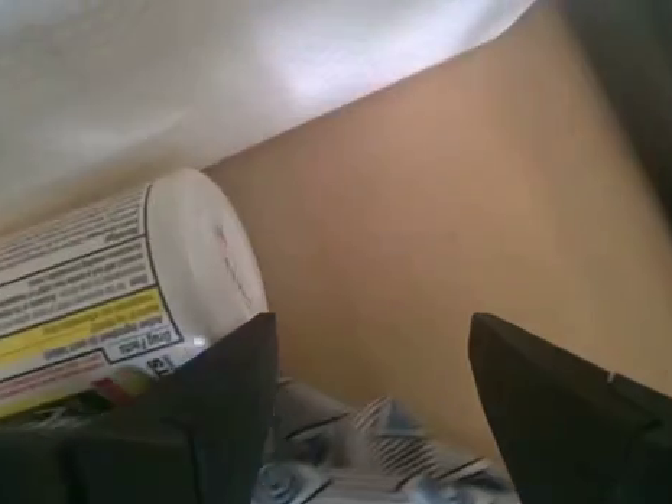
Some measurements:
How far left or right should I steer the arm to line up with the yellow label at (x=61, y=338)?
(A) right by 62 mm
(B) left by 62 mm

(B) left by 62 mm

